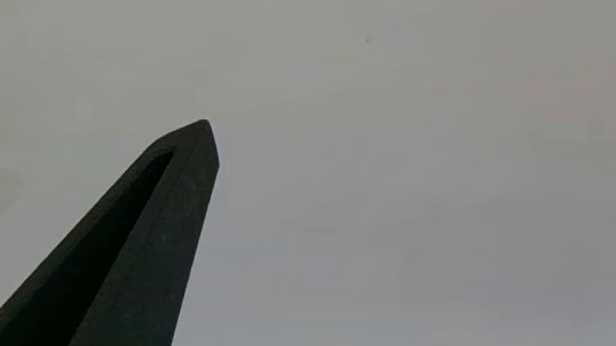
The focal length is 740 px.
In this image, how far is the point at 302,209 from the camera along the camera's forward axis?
41.9 centimetres

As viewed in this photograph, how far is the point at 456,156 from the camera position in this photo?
0.45 m

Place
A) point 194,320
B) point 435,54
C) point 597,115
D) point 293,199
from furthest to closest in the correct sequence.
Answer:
1. point 435,54
2. point 597,115
3. point 293,199
4. point 194,320

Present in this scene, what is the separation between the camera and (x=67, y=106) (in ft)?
1.65

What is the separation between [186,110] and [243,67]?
0.06m

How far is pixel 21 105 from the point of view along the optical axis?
50.3cm

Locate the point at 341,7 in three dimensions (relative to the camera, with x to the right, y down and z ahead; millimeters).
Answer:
(28, -131, 587)

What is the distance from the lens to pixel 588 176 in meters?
0.43

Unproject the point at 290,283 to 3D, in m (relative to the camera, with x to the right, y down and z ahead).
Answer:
(-0.008, 0.057, 0.377)

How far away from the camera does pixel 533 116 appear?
0.47m

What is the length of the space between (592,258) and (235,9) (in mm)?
340

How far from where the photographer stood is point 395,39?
0.55 metres

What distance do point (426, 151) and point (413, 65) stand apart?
94mm

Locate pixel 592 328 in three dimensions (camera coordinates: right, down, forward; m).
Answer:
(0.140, 0.076, 0.349)

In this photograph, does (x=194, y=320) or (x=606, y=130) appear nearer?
(x=194, y=320)

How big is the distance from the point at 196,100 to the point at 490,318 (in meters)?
0.25

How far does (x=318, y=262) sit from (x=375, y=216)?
4.6 cm

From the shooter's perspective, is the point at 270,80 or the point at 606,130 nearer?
the point at 606,130

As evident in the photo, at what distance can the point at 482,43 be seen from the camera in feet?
1.78

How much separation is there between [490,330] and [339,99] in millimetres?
202

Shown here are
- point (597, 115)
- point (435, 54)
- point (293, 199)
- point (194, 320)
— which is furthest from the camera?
point (435, 54)

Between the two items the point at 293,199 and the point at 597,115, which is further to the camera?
the point at 597,115

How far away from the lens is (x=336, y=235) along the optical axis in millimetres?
403
